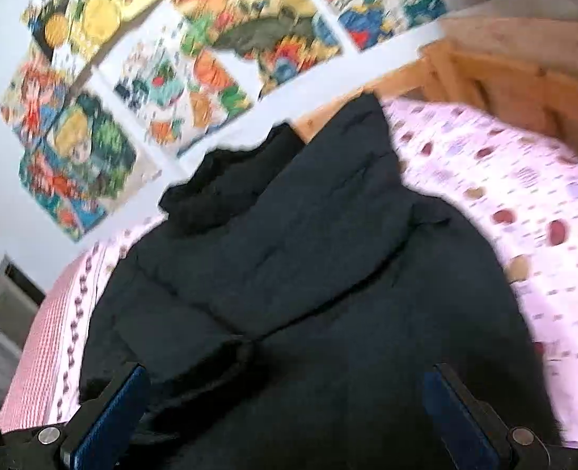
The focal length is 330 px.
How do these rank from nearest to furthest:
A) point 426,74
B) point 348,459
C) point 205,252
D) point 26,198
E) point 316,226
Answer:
1. point 348,459
2. point 316,226
3. point 205,252
4. point 426,74
5. point 26,198

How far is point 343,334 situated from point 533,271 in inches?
4.98

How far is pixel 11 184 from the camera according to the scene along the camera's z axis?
88.7cm

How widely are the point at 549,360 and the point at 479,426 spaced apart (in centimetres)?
8.5

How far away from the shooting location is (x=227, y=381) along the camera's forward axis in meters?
0.209

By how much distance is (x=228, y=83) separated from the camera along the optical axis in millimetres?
716

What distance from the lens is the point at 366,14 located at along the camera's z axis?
23.57 inches

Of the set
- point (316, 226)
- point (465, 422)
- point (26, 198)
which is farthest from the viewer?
point (26, 198)

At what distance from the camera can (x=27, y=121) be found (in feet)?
2.465

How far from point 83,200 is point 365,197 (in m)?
0.972

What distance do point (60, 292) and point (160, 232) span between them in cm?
27.1

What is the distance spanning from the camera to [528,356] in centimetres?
11.3

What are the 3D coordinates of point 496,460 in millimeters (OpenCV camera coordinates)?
(51, 51, 51)

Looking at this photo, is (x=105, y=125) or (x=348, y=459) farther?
(x=105, y=125)

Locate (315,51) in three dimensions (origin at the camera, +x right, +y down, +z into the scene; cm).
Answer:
(6.1, -42.3, 66.2)

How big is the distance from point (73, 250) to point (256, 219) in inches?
40.09

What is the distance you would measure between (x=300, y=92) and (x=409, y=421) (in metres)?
0.729

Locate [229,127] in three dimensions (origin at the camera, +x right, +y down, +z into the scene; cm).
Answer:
(-14.7, -27.3, 77.8)

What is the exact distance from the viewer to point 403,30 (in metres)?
0.609

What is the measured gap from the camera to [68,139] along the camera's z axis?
2.603 feet

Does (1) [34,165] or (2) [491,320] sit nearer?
(2) [491,320]

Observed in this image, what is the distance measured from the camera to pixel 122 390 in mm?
81

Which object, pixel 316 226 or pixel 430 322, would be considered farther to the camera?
pixel 316 226
